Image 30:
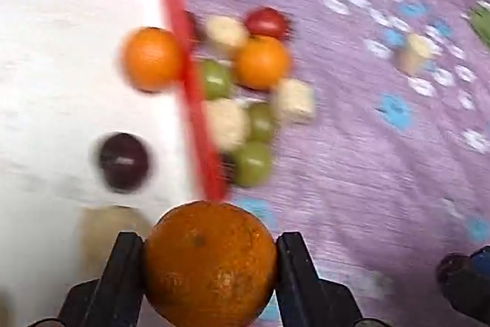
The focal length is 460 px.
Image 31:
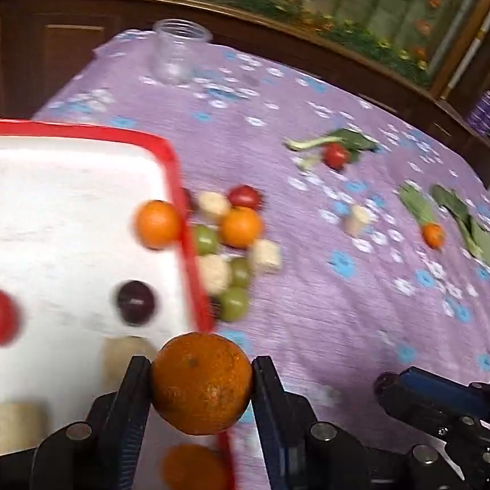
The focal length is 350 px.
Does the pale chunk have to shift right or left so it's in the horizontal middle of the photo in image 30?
left
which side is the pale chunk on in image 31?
right
